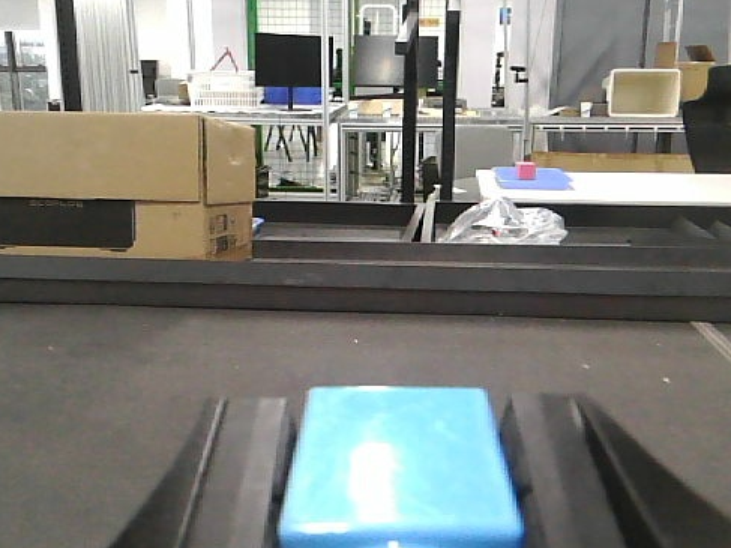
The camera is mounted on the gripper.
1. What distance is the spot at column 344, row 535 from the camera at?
roughly 0.084 metres
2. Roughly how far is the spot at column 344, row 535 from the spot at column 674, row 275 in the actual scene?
roughly 1.056 metres
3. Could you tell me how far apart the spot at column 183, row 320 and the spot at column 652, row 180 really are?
roughly 1.843 metres
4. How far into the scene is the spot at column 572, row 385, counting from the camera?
roughly 0.871 metres
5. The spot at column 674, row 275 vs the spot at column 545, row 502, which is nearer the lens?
the spot at column 545, row 502
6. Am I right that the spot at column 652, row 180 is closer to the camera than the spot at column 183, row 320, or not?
no
